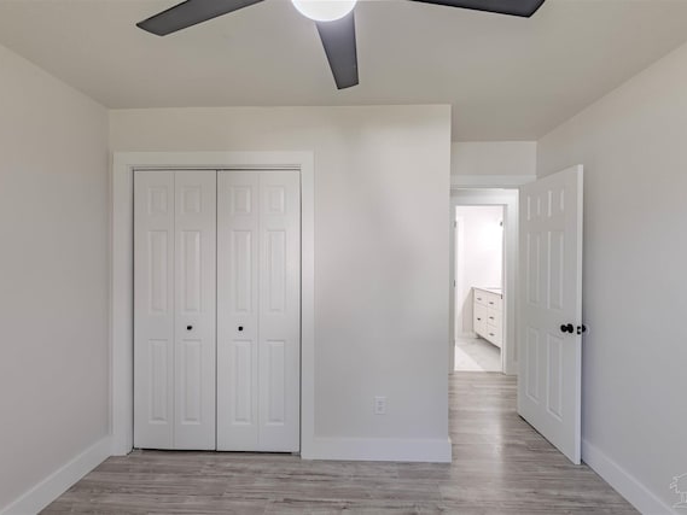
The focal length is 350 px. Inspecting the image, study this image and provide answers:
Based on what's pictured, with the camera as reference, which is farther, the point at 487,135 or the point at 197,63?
the point at 487,135

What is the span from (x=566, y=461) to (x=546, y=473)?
240mm

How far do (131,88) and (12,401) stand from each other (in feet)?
5.81

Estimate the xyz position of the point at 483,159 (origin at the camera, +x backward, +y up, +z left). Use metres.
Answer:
(-3.03, 0.87, -1.24)

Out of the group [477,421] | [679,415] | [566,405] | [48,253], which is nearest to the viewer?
[679,415]

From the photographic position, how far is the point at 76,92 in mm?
2091

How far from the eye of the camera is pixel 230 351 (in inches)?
93.5

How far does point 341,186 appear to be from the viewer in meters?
2.29

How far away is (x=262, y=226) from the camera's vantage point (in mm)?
2350

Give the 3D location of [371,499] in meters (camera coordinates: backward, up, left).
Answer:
(-1.90, -1.33, -0.15)

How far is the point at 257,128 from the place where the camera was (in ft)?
7.61

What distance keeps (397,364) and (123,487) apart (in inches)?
69.3

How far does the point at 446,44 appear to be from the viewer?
159 cm

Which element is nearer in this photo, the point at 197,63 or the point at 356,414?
the point at 197,63

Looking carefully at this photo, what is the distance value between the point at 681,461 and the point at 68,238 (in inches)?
134

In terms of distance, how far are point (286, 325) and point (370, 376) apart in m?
0.65

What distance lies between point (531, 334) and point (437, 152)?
1652mm

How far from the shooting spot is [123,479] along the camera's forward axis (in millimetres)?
2106

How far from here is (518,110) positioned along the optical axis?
7.61ft

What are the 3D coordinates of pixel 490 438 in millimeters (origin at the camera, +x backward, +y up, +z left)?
(-2533, -1341, -1092)

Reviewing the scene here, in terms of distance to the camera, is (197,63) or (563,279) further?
(563,279)

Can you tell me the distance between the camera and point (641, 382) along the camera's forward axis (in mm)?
1825

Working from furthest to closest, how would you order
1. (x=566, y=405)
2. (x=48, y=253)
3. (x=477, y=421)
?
(x=477, y=421) > (x=566, y=405) > (x=48, y=253)
